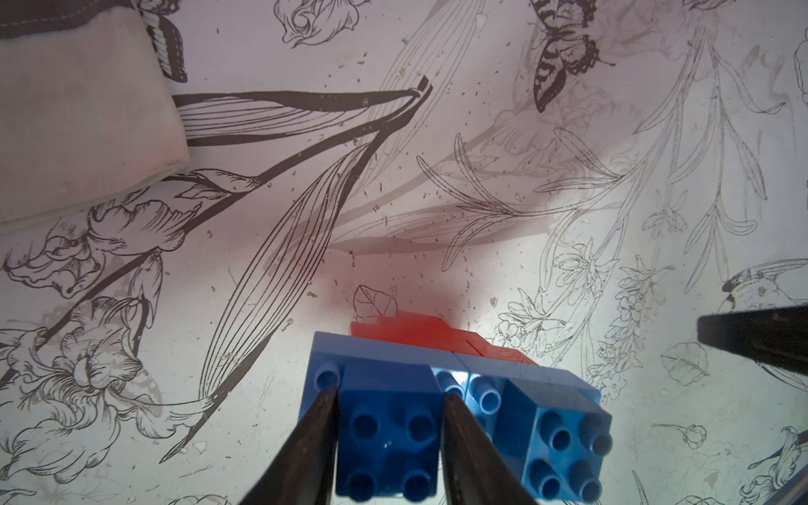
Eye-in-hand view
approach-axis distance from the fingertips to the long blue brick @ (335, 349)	1.8 centimeters
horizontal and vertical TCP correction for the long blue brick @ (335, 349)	Left by 2.1 centimeters, up by 0.7 centimeters
